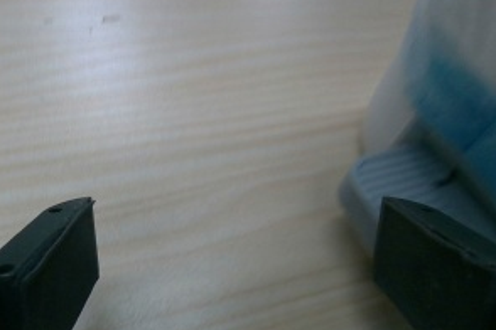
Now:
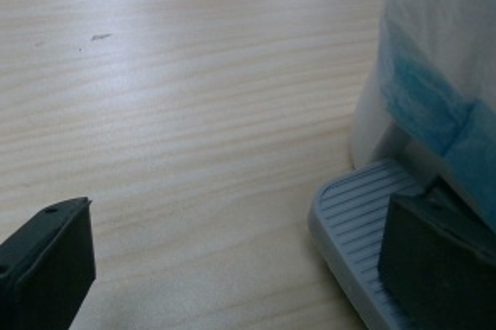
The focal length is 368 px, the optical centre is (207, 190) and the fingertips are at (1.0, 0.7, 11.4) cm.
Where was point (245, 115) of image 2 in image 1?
[258, 105]
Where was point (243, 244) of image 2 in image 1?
[265, 229]
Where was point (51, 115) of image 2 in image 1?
[64, 94]
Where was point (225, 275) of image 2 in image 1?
[246, 259]
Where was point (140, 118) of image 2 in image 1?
[153, 103]
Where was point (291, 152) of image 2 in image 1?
[305, 143]
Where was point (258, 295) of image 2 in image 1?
[282, 278]
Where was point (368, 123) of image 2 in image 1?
[386, 118]
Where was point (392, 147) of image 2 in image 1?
[411, 140]
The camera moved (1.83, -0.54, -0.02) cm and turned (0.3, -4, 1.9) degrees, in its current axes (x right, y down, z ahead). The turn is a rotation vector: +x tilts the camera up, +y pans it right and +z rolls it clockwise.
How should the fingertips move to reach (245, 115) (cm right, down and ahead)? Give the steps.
Same point in image 1: (258, 105)
Lens distortion: small
Corrected for the turn = (258, 105) rotated by (-0.3, 4, -1.9) degrees = (282, 104)
Disparity in x = 282 - 245 = 37 px
Pixels from centre = 282 - 207 = 75 px
Depth = (focal length * move right - pixels from centre * move ahead) / disparity = (368 * 1.83 - 75 * (-0.02)) / 37 = (673.44 - (-1.5)) / 37 = 674.94 / 37 = 18.2 cm
Right of the camera = (x - centre x) * depth / focal length = (245 - 207) * 18.2 / 368 = 1.9 cm
Down from the camera = (y - centre y) * depth / focal length = (115 - 190) * 18.2 / 368 = -3.7 cm
Offset = (right, down, depth) - fingertips = (1.9, -3.7, 18.2) - (1.0, 0.7, 11.4) = (0.9, -4.4, 6.8) cm
Is that point where the fingertips would close? no
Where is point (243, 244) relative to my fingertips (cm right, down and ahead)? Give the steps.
Same point in image 1: (265, 229)
Lens distortion: small
Corrected for the turn = (265, 229) rotated by (-0.3, 4, -1.9) degrees = (293, 229)
Disparity in x = 293 - 243 = 50 px
Pixels from centre = 293 - 207 = 86 px
Depth = (focal length * move right - pixels from centre * move ahead) / disparity = (368 * 1.83 - 86 * (-0.02)) / 50 = (673.44 - (-1.72)) / 50 = 675.16 / 50 = 13.5 cm
Right of the camera = (x - centre x) * depth / focal length = (243 - 207) * 13.5 / 368 = 1.3 cm
Down from the camera = (y - centre y) * depth / focal length = (244 - 190) * 13.5 / 368 = 2.0 cm
Offset = (right, down, depth) - fingertips = (1.3, 2.0, 13.5) - (1.0, 0.7, 11.4) = (0.3, 1.3, 2.1) cm
Is that point where the fingertips would close? no
